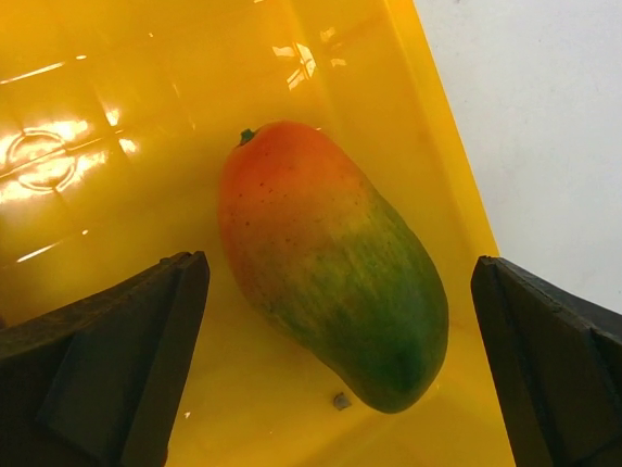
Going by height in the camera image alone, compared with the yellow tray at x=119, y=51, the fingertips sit lower.
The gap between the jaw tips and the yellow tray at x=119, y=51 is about 4.4 inches.
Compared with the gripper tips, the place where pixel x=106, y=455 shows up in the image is lower.
